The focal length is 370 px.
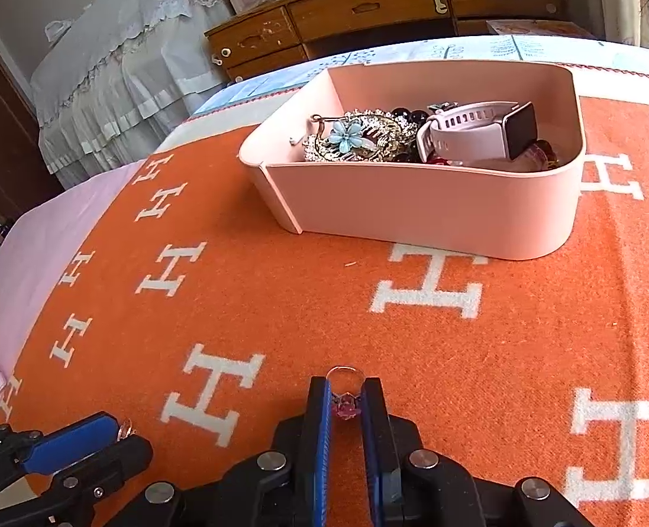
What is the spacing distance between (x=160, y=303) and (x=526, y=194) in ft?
0.686

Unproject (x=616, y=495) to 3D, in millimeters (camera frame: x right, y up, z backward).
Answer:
(94, -72, -69)

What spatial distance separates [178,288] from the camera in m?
0.217

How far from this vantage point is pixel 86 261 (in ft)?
1.035

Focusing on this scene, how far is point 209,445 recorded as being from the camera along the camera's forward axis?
13.8 centimetres

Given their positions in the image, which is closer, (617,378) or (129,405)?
(617,378)

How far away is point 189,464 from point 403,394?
0.324 ft

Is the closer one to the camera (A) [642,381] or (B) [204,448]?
(A) [642,381]

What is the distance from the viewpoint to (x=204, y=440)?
0.140 m

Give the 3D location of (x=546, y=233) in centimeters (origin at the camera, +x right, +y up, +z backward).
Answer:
(9.1, 1.5, -13.0)

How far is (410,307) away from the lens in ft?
0.487

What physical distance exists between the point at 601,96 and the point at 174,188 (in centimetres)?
38.8

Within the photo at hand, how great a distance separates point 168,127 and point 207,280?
1.448m

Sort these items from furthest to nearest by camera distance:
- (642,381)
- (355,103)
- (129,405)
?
(355,103) > (129,405) > (642,381)

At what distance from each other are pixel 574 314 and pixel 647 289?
4.1 centimetres

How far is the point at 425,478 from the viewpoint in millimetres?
66

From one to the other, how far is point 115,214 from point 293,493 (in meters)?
0.383

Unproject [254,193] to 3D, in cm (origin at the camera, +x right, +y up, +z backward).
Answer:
(-5.1, 5.1, -25.6)

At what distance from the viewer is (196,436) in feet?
0.469

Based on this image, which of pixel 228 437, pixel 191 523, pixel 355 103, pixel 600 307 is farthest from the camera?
pixel 355 103

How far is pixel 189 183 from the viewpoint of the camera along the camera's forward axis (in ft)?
1.044

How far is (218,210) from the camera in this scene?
0.260m

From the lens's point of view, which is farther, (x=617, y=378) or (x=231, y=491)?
(x=617, y=378)
